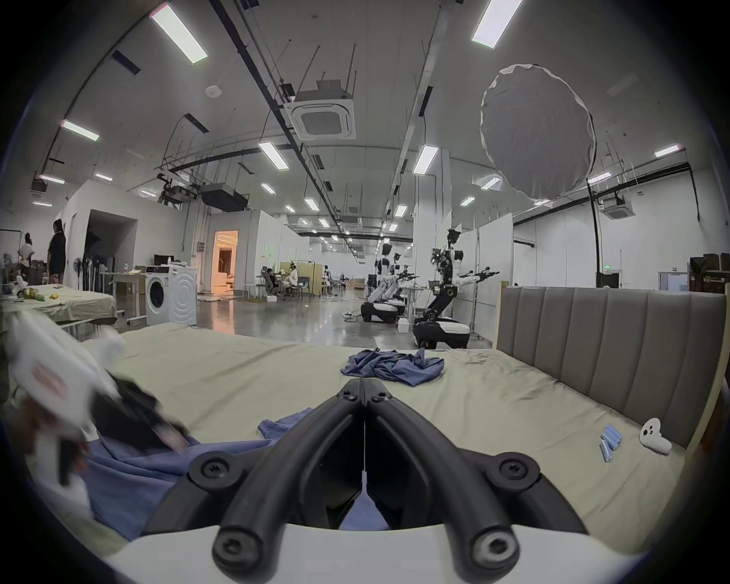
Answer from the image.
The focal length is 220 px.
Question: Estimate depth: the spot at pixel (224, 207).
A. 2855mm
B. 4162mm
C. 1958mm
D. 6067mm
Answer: D

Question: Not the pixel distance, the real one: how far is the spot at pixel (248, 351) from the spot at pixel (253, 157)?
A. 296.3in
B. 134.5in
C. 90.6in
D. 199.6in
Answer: A

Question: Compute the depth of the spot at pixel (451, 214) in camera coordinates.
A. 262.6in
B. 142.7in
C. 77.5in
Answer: B

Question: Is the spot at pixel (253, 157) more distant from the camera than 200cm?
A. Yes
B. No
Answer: A

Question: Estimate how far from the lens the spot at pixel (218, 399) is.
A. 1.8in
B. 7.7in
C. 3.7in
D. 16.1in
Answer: D

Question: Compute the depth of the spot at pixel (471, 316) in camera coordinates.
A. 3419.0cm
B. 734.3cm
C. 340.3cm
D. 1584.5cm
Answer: C

